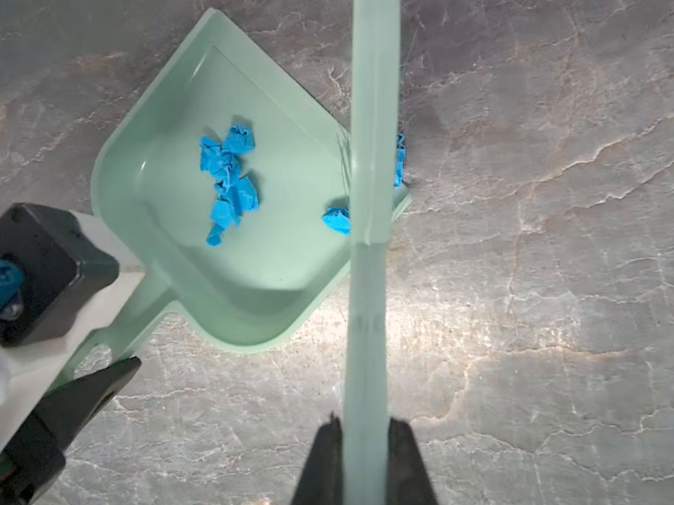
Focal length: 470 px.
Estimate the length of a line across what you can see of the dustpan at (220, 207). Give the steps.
True size ≈ 17.0 cm
Endpoints: (217, 344), (226, 17)
Size in the image = √((226 - 217)² + (344 - 17)²) = 327 px
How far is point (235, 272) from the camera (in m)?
0.279
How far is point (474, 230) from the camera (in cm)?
24.6
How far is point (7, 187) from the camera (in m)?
0.307
